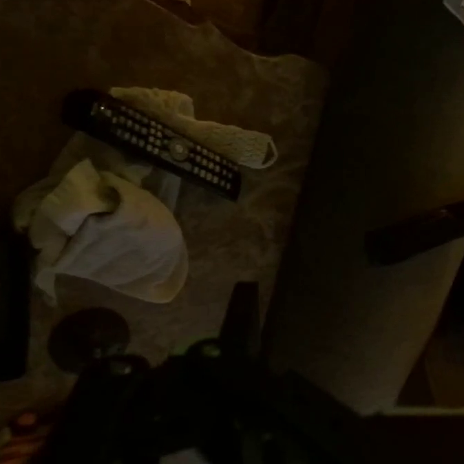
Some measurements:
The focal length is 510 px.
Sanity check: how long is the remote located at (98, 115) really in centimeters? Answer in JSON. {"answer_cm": 21.5}
